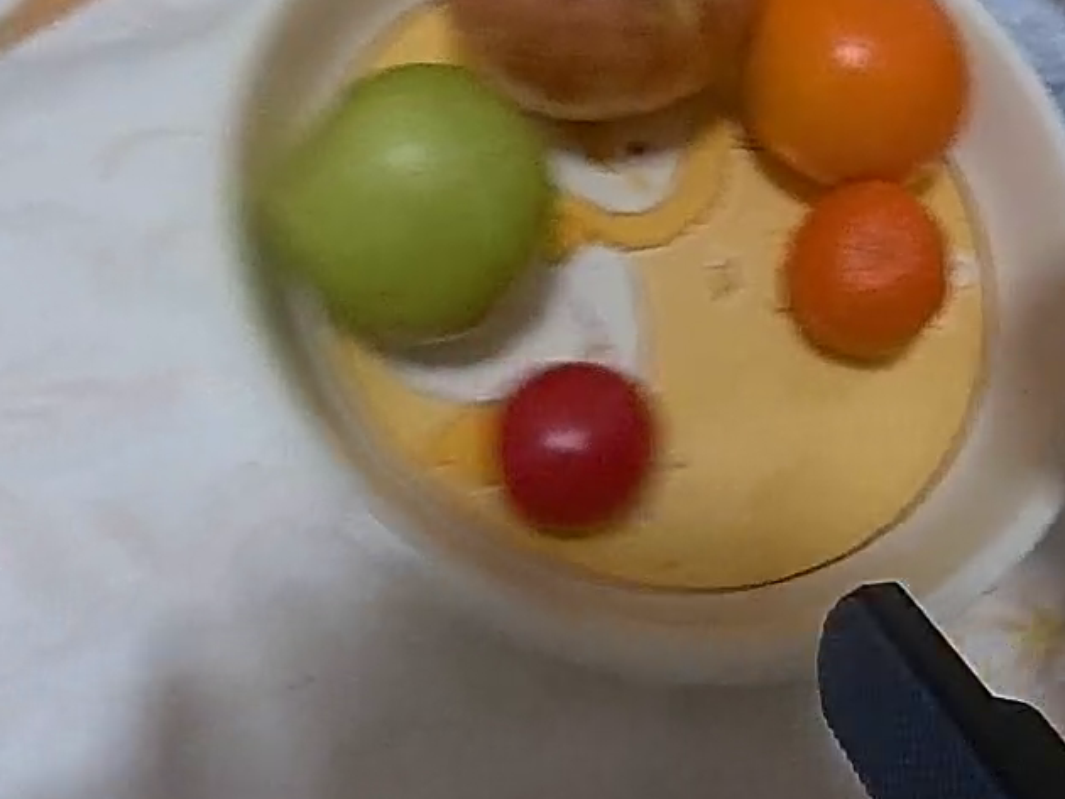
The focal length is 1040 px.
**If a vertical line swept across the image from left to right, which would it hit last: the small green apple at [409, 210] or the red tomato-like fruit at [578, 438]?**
The red tomato-like fruit.

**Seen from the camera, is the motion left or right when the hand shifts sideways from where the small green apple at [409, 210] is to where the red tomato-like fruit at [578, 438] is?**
Right.

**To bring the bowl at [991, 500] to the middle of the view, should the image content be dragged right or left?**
Left.

